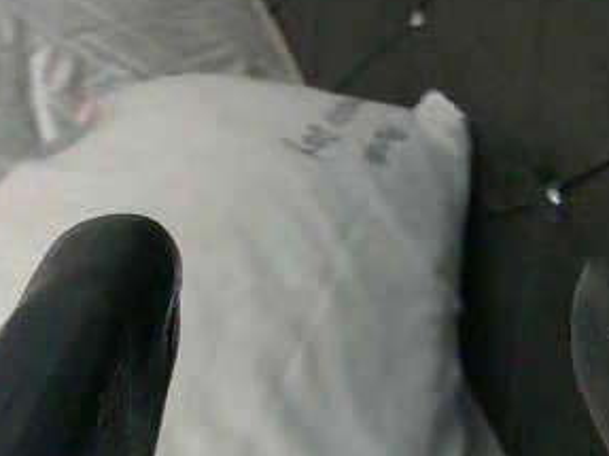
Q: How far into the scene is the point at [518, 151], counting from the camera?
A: 24.7 in.
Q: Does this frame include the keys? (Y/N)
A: N.
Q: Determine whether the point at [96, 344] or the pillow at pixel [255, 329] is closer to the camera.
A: The point at [96, 344].
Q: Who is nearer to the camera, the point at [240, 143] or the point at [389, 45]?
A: The point at [240, 143].
